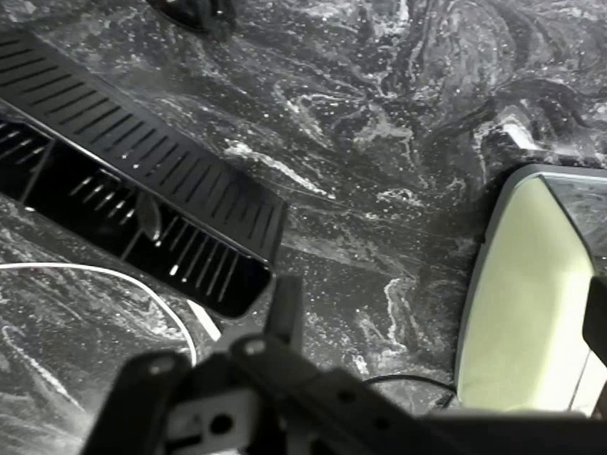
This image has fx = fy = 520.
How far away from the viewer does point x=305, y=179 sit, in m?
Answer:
0.45 m
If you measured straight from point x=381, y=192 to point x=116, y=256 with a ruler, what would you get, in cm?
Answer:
22 cm
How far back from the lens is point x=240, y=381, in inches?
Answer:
4 in
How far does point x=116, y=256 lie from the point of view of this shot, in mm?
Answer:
367 mm
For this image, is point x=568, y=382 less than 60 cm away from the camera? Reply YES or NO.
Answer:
YES
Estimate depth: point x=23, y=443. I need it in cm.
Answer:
65 cm
